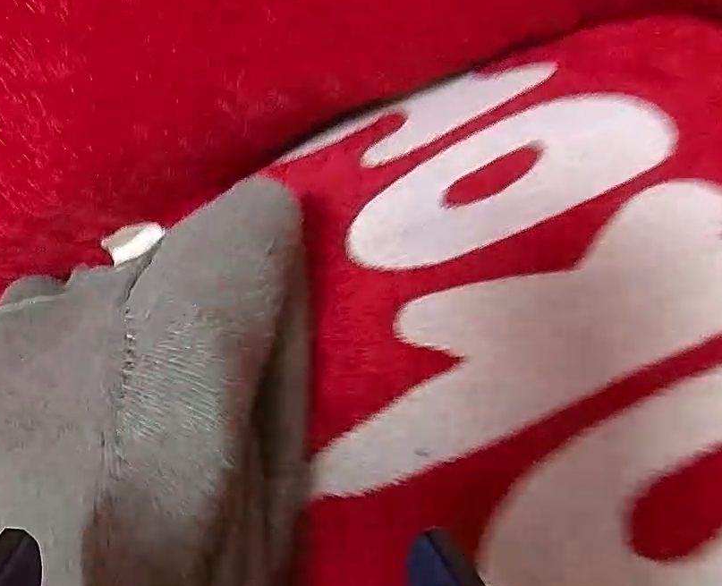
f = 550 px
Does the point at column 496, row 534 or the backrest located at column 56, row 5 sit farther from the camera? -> The backrest located at column 56, row 5
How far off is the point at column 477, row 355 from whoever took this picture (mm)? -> 163 mm
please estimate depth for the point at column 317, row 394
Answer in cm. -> 18.2 cm
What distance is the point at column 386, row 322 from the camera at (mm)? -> 188 mm
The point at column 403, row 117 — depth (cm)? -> 26.3 cm
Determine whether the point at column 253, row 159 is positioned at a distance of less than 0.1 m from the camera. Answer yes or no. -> No
